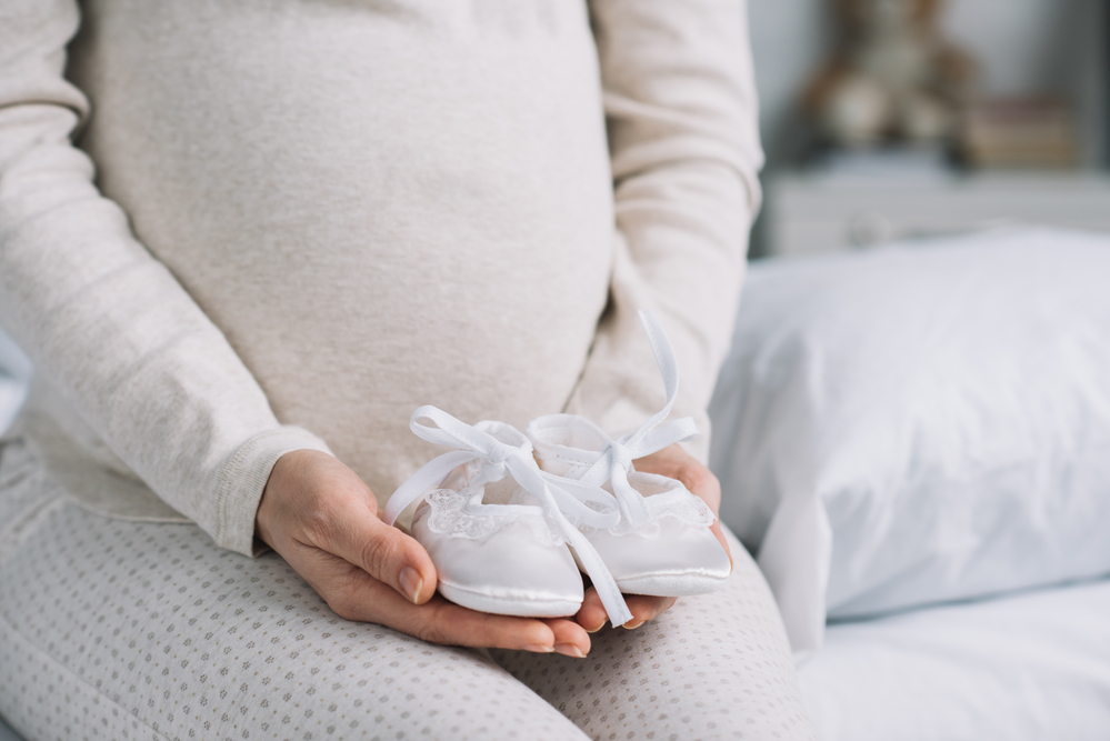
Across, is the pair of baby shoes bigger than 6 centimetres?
Yes.
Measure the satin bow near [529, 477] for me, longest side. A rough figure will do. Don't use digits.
Thirteen centimetres.
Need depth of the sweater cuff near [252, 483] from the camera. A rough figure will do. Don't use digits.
Fifty-seven centimetres.
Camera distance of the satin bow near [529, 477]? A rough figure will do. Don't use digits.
Fifty-four centimetres.
